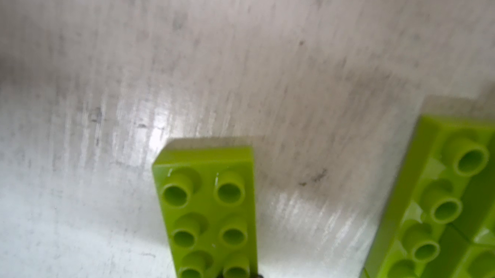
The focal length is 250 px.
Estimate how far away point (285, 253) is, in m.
0.105
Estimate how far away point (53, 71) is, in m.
0.076
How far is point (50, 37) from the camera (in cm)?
7.2
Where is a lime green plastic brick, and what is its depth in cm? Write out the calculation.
Pixel: (203, 179)
Edge pixels: (167, 232), (255, 228)
Size in pixels = √((255 - 167)² + (232 - 228)²) = 88 px
Real size ≈ 3.0 cm
Distance = focal length × real size / size in pixels = 250 × 3.0 / 88 = 8.5 cm
